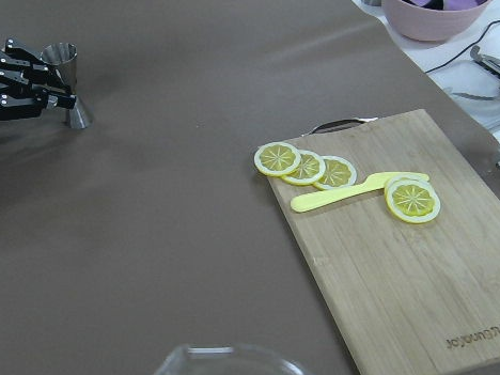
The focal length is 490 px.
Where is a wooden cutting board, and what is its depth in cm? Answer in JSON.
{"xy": [422, 298], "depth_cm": 50.4}
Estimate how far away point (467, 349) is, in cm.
46.8
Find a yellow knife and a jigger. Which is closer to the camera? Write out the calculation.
Yellow knife: pixel (306, 202), depth ≈ 57.8 cm
Jigger: pixel (59, 55), depth ≈ 66.7 cm
Comparison: 57.8 < 66.7
Closer: yellow knife
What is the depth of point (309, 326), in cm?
51.2
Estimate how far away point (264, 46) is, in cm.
81.2
